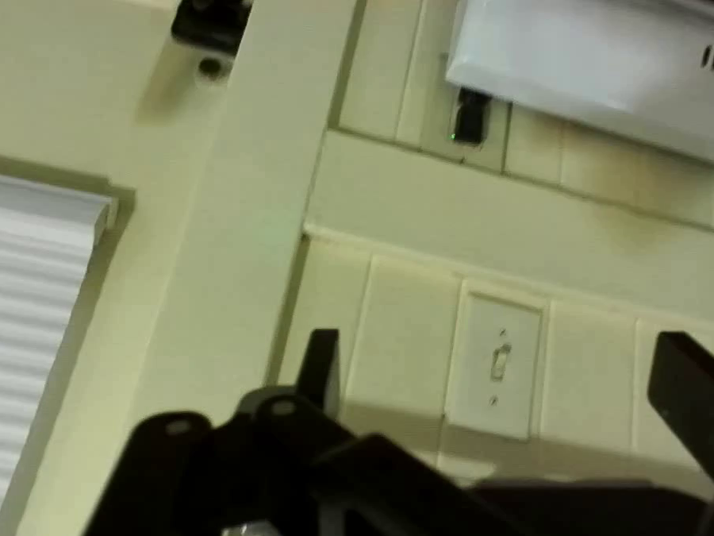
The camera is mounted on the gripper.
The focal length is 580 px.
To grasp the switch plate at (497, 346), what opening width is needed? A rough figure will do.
7 centimeters

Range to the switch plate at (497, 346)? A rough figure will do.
The switch plate at (497, 346) sits about 50 centimeters away.

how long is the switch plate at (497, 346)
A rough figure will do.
I'd say 12 centimeters.

